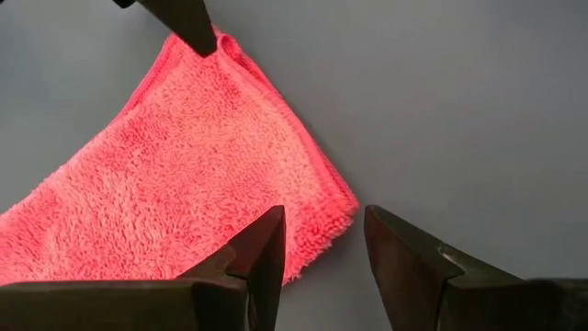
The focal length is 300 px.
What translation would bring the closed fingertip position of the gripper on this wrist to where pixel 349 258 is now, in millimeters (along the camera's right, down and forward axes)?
(12, 19, 14)

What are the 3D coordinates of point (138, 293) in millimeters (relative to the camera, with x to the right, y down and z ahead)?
(-19, 15, 35)

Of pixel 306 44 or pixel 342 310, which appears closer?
pixel 342 310

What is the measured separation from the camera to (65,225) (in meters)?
0.18

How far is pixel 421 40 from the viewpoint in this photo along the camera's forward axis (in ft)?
0.48

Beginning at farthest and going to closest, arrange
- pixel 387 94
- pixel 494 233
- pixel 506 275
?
1. pixel 387 94
2. pixel 494 233
3. pixel 506 275

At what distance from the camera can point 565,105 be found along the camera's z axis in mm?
112

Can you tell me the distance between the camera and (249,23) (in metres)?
0.20

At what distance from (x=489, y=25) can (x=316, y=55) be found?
0.08 meters

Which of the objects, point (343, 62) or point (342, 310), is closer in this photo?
point (342, 310)

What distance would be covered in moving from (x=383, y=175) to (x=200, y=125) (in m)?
0.10

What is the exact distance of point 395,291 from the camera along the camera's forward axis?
0.261ft

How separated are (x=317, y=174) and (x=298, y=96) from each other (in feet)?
0.17

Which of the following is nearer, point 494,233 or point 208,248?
point 494,233

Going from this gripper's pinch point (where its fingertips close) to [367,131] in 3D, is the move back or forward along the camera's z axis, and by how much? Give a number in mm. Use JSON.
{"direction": "forward", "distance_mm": 31}

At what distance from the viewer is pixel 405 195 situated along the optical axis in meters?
0.12

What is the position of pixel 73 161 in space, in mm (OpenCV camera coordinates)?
(-142, -4, 187)

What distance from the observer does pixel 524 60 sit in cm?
12.4

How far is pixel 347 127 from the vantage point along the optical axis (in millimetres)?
145

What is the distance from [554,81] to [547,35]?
23mm

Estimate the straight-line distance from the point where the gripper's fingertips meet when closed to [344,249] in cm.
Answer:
2.4

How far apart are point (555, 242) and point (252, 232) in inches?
4.01

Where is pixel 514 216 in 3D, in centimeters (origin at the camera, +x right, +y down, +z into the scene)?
(7.9, 1.8, 10.7)

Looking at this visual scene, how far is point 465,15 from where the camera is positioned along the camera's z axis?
0.465 feet

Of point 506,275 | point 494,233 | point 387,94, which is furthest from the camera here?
point 387,94

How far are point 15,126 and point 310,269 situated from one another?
282 millimetres

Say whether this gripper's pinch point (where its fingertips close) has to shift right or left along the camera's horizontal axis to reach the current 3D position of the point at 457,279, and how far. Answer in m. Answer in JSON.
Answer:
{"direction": "right", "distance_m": 0.021}
